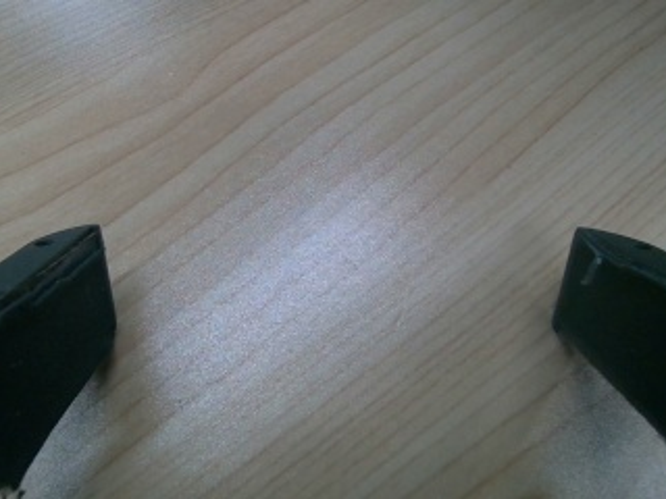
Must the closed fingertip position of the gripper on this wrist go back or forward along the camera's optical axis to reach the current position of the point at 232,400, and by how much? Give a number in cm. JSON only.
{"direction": "back", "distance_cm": 2.2}

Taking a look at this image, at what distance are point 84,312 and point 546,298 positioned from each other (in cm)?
9.4

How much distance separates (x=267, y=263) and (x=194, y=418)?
0.036 meters

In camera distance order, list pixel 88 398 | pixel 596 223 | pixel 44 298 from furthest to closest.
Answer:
pixel 596 223, pixel 88 398, pixel 44 298

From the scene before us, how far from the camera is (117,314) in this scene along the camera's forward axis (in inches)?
3.73

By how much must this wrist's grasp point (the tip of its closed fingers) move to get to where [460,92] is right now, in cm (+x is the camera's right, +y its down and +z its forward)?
(3.2, -4.5, 1.3)

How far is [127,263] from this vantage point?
0.325 feet

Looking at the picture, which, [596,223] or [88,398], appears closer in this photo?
[88,398]

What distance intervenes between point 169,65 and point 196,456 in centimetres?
9.9

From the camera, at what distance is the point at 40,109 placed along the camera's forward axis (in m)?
0.113

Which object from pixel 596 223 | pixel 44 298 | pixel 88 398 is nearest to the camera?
pixel 44 298

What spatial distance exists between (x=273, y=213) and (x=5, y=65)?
3.42 inches

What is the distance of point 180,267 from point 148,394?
0.028 m

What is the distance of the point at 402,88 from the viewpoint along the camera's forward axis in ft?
0.408

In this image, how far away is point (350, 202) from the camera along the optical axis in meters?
0.109

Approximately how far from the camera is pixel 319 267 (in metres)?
0.103

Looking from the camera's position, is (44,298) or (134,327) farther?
(134,327)

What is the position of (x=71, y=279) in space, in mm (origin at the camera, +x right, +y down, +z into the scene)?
(-41, 5, 69)

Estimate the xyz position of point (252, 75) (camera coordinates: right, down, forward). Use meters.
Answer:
(-0.022, -0.048, 0.122)

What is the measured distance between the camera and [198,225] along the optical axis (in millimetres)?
104

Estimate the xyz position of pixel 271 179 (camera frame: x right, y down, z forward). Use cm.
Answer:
(-1.5, -1.7, 11.0)

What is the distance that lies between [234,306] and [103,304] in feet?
0.090

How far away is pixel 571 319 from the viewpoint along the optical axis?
8.6 cm

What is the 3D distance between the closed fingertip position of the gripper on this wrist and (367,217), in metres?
0.011

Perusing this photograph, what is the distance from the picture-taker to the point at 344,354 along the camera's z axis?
3.76 inches

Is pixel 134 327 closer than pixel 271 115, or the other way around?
pixel 134 327

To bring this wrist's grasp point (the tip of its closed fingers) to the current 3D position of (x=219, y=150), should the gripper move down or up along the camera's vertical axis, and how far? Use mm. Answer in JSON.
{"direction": "up", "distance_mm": 27}
